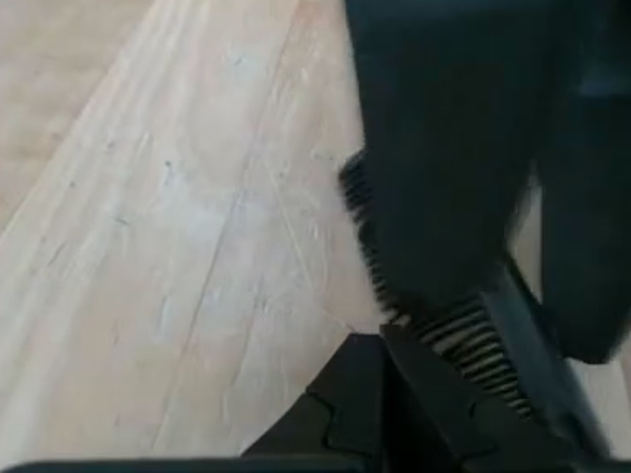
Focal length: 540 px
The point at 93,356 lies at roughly 4 inches from the camera.
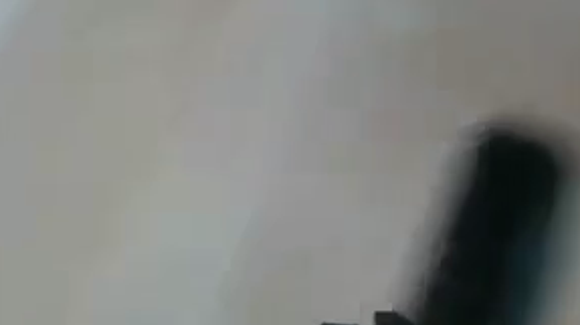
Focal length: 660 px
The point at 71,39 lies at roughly 6 inches from the camera.
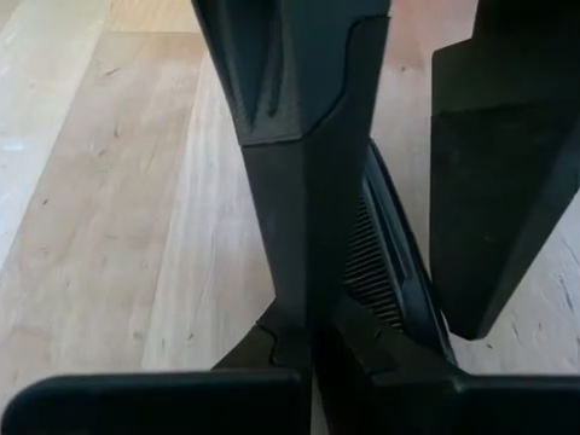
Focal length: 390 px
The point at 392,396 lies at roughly 2 inches from the camera.
